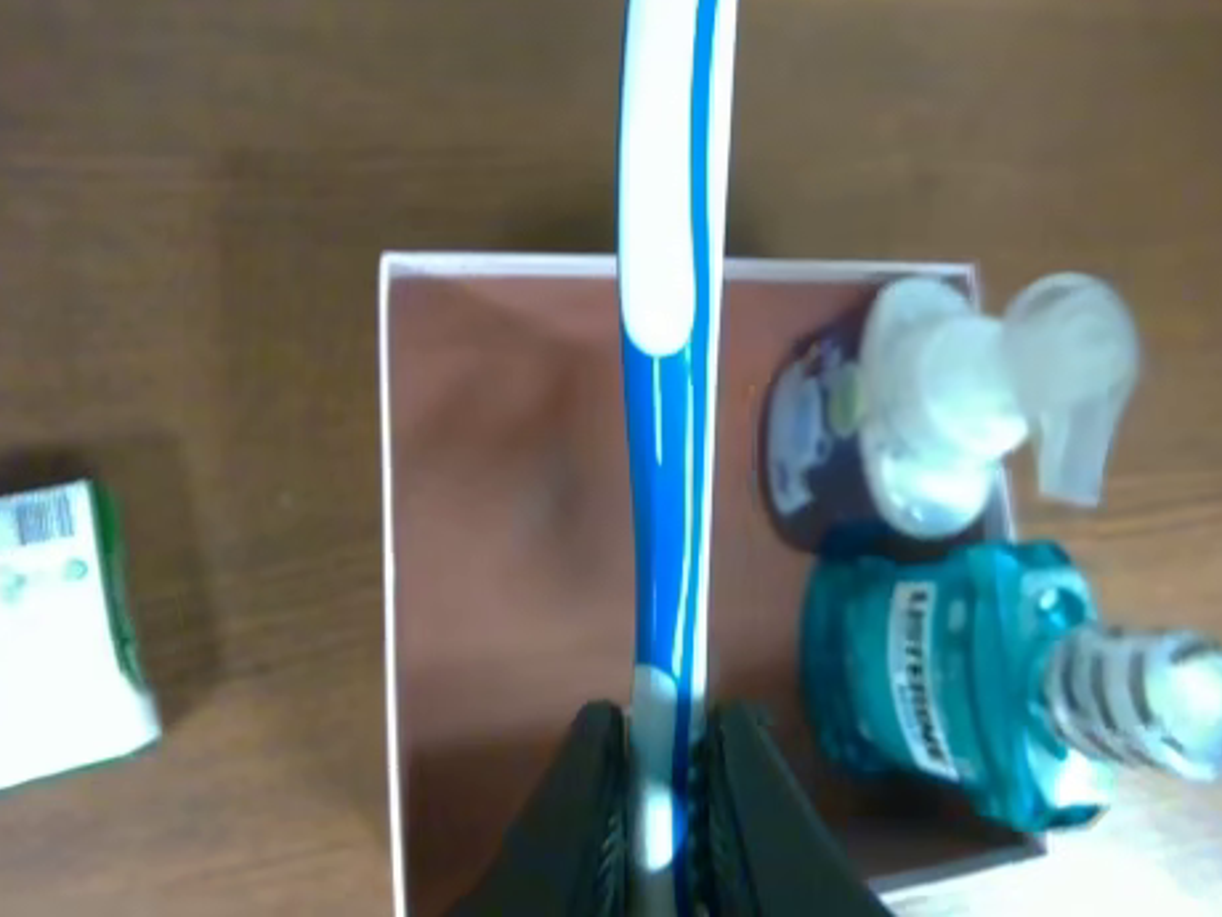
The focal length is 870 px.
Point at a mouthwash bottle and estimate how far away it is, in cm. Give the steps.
Position in the image: (981, 689)
Edge pixels: (1028, 543), (1028, 830)
Span in pixels = 830 - 543 = 287 px
Real span ≈ 7.6 cm
Depth = focal length × real span / span in pixels = 870 × 7.6 / 287 = 23.0 cm
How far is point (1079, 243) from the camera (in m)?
0.421
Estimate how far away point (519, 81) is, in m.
0.361
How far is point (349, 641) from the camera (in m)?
0.306
